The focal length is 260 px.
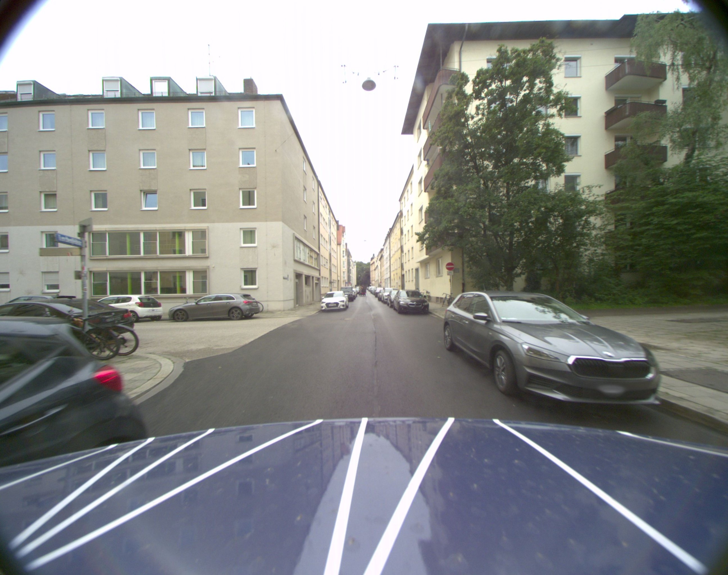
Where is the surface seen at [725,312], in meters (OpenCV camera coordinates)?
(15.49, 0.95, 11.00)

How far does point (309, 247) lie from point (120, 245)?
15.2 m

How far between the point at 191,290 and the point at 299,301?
7.93 metres

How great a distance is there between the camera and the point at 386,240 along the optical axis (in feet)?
220

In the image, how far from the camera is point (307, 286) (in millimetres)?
25722

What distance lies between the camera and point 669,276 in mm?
13150

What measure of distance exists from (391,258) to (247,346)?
52.2 metres

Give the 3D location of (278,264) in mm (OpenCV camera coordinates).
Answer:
(-5936, -1769, 17431)

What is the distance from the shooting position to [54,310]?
7100 millimetres

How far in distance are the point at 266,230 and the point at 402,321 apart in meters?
11.3

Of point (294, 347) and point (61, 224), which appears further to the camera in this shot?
point (61, 224)

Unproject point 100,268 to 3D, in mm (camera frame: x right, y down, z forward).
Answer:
(-18136, -1509, 17497)

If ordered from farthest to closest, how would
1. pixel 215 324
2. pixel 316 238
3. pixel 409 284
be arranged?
pixel 409 284 → pixel 316 238 → pixel 215 324

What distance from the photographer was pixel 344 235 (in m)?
70.2

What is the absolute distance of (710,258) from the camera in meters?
12.3

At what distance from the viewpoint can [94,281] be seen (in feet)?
57.9

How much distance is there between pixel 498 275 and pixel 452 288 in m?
4.12

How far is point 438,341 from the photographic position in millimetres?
7977

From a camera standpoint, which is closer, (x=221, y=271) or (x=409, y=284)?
(x=221, y=271)

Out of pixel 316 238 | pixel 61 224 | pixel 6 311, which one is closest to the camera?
pixel 6 311

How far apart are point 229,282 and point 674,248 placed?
2490 centimetres

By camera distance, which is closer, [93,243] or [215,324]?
[215,324]

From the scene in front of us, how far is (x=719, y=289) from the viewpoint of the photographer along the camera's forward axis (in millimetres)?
15750
